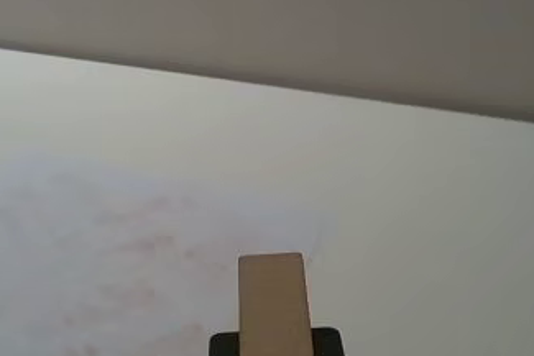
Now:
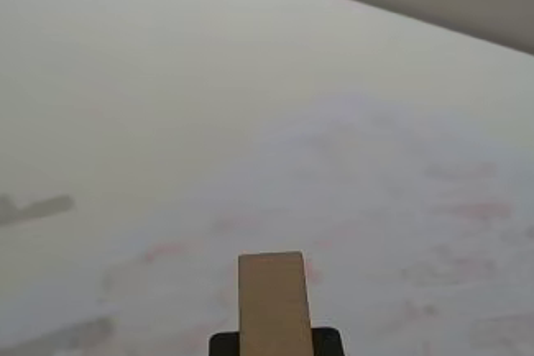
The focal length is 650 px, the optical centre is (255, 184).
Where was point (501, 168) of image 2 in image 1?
[171, 198]
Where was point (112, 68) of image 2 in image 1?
out of view
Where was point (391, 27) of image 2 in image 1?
[85, 79]
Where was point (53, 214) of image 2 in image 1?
out of view
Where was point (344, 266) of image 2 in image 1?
[14, 327]
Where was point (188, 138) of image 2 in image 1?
out of view
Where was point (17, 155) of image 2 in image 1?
out of view
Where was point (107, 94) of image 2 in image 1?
out of view
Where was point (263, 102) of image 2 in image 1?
out of view
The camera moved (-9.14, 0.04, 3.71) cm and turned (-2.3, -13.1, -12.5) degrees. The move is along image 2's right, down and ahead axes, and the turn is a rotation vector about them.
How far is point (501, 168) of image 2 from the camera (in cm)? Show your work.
In image 1: (171, 198)
Lens distortion: small
Corrected for the turn = (171, 198) rotated by (2.3, 13.1, 12.5) degrees = (321, 170)
Disparity in x = 321 - 501 = -180 px
Pixels from centre = 321 - 255 = 66 px
Depth = (focal length · move right - pixels from centre · move ahead) / disparity = (650 · (-9.14) - 66 · 3.71) / (-180) = (-5941 - 244.86) / (-180) = -6185.86 / (-180) = 34.4 cm
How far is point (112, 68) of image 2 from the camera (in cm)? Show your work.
In image 1: out of view, so can't triangulate
Estimated depth ≈ 42.0 cm
